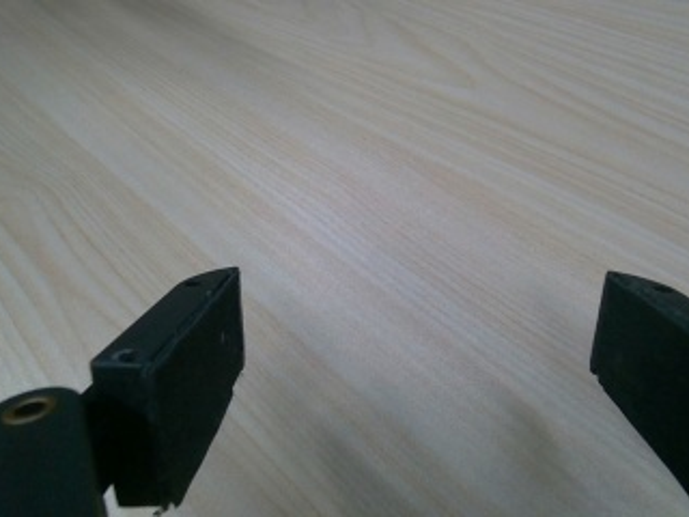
Between the point at (3, 225) and the point at (395, 356), the lens is nearest to the point at (395, 356).
From the viewpoint of this photo, the point at (69, 82) is 21.9 centimeters away.
Relative to the camera, the point at (169, 48) sits at a depth of 23.0 centimeters.
The offset in depth of the point at (638, 87) relative to the point at (440, 468) is 7.7 centimeters.
From the lens, the point at (7, 61) is about 23.3 centimeters away.
Measured in 3D, the distance from the point at (69, 82) to the point at (169, 48) is 4.7 centimeters.
